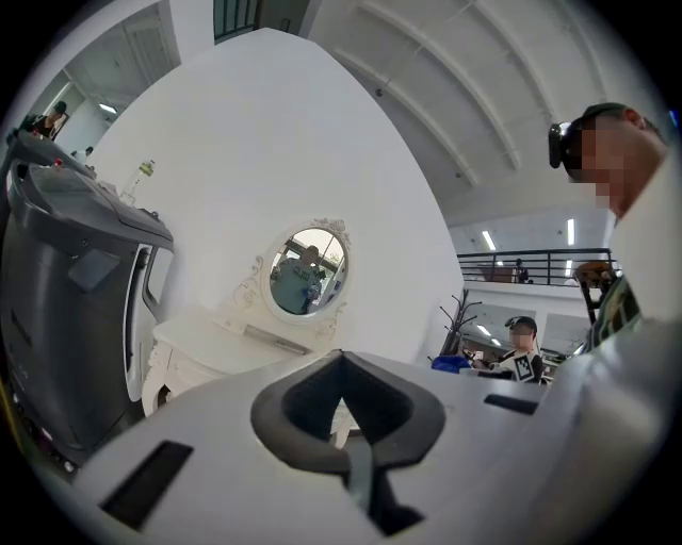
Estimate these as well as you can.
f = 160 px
far object the surface at column 281, row 386 vs the surface at column 354, row 166	the surface at column 354, row 166
